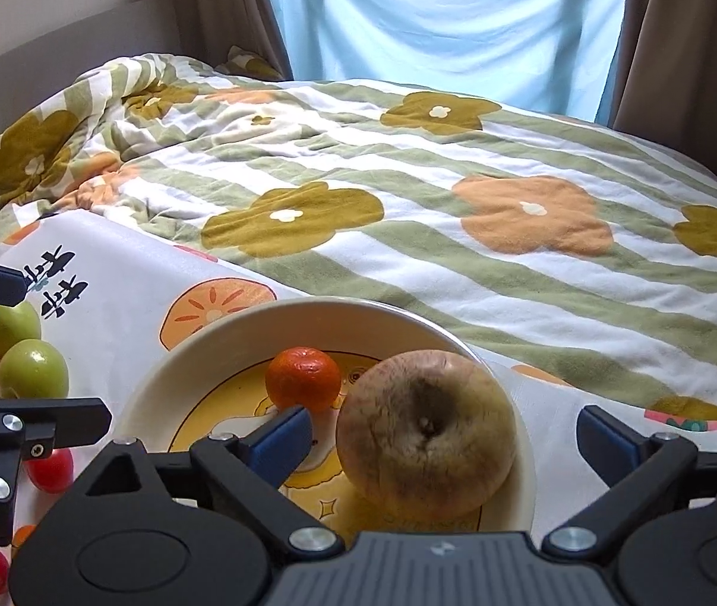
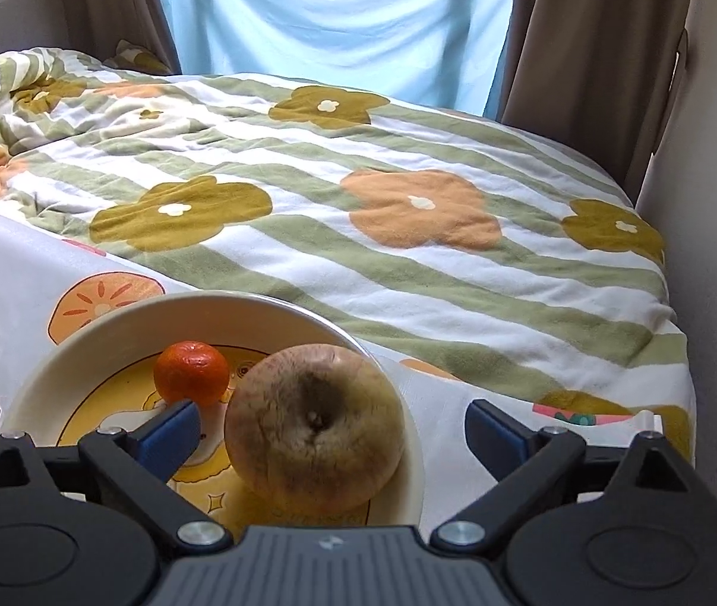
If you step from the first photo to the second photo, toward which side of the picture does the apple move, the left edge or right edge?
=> left edge
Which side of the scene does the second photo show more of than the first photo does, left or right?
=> right
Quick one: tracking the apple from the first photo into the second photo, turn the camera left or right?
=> left
